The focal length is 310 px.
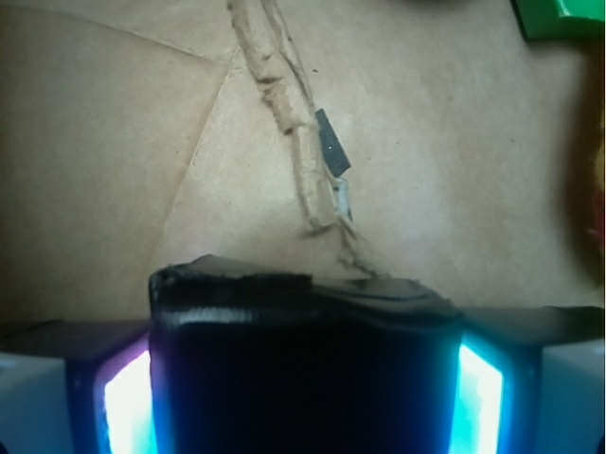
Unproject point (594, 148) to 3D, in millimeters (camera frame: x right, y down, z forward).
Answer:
(77, -21, 70)

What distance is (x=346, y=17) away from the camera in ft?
0.232

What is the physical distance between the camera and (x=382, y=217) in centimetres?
7.5

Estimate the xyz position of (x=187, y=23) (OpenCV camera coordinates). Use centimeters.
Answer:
(-2.4, -5.0, 7.1)

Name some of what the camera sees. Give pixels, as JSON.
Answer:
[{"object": "black box", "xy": [303, 359]}]

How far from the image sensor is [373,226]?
0.245ft

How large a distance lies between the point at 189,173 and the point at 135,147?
0.049ft

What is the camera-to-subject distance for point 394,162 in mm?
74

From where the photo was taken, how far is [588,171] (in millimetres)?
70

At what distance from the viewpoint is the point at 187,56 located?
0.072 m

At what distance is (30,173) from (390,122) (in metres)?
0.091

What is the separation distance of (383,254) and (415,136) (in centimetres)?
2.9

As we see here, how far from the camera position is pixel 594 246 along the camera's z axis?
7.1cm

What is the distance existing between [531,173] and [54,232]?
119mm

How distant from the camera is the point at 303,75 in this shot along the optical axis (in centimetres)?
7.2
